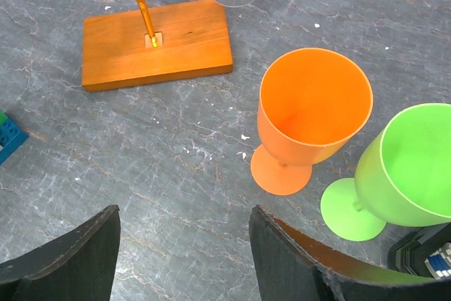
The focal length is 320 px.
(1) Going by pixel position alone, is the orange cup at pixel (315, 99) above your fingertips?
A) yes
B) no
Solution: A) yes
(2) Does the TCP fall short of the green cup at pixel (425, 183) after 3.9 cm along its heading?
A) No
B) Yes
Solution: B) Yes
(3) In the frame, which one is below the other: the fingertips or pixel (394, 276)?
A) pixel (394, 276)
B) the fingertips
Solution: A) pixel (394, 276)
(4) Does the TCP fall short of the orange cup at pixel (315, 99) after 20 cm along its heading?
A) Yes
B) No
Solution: B) No
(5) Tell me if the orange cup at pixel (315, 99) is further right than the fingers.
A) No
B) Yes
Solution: B) Yes
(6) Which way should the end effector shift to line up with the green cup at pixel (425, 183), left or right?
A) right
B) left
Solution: A) right
